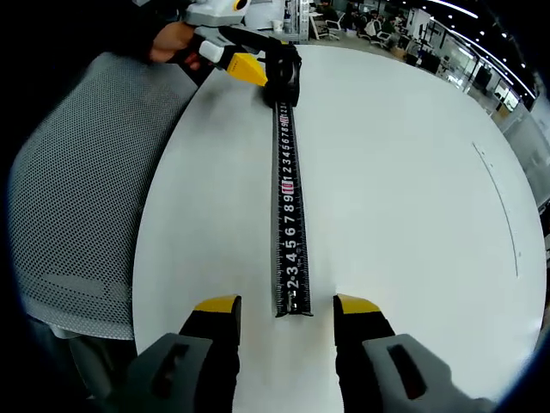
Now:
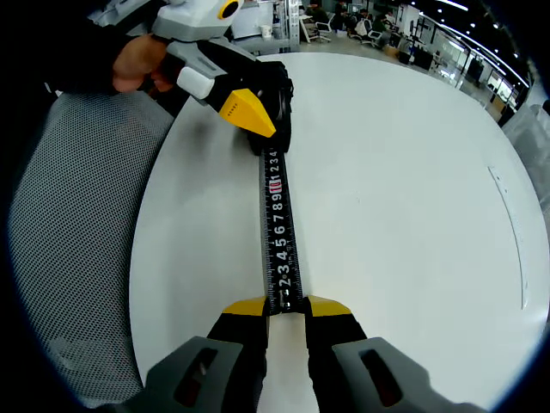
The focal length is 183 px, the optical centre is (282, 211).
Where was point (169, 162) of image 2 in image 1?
[197, 116]
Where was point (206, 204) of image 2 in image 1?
[229, 139]
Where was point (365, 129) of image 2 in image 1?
[358, 101]
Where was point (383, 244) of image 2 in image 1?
[369, 171]
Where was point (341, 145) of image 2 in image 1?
[337, 109]
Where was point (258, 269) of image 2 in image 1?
[268, 179]
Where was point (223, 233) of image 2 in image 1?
[242, 156]
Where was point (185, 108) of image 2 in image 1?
[208, 79]
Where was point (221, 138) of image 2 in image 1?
[242, 100]
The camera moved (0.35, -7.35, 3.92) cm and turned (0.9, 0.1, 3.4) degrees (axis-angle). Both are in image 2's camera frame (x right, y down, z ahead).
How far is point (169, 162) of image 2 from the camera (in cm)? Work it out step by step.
Match in image 1: (197, 116)
Lens distortion: too large to triangulate
Estimated depth ≈ 19.9 cm
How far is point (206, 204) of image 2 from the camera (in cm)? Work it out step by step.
Match in image 1: (229, 139)
Lens distortion: too large to triangulate
Estimated depth ≈ 16.6 cm
